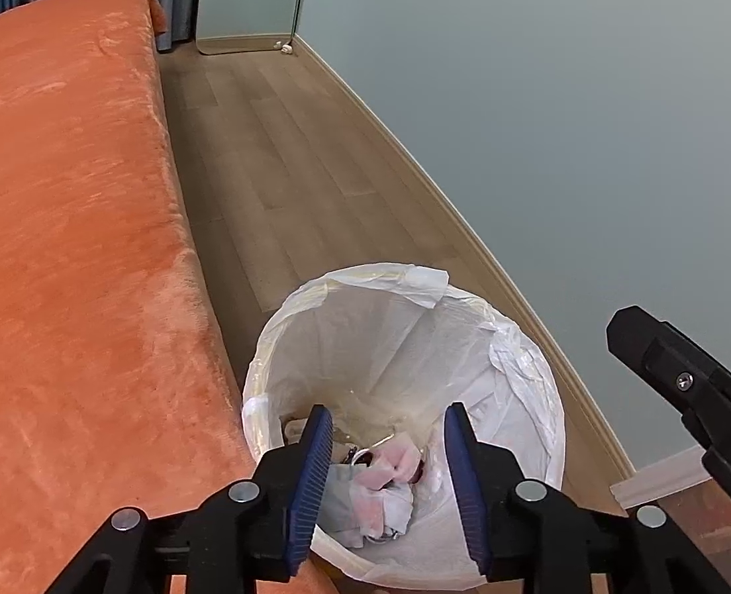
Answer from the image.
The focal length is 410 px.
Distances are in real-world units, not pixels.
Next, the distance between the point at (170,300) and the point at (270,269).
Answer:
~25.3 in
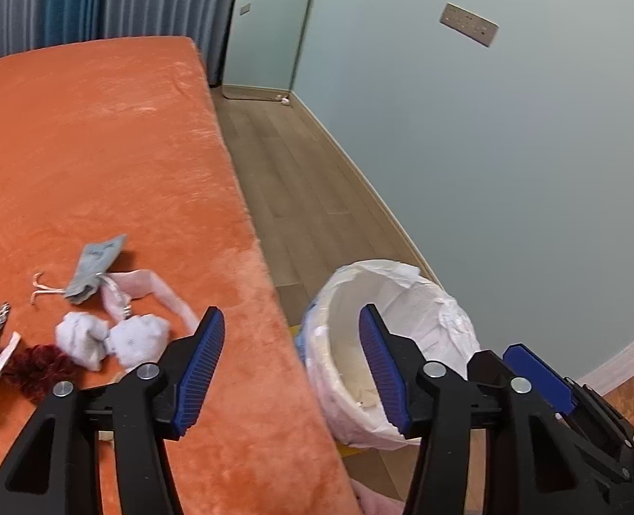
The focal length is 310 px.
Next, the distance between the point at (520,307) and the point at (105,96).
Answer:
~52.6 in
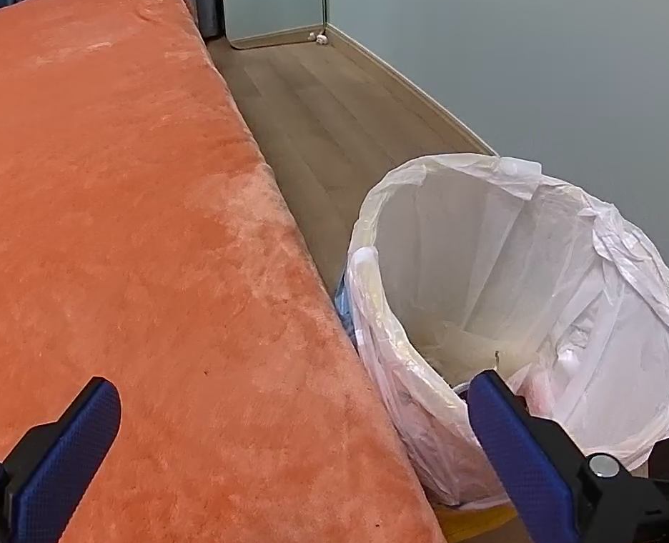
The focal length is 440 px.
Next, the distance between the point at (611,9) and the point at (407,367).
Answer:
~36.2 in
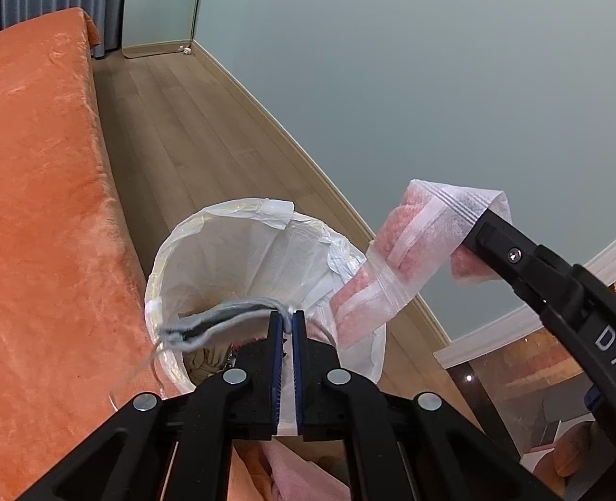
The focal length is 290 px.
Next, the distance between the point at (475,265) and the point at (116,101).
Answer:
~59.3 in
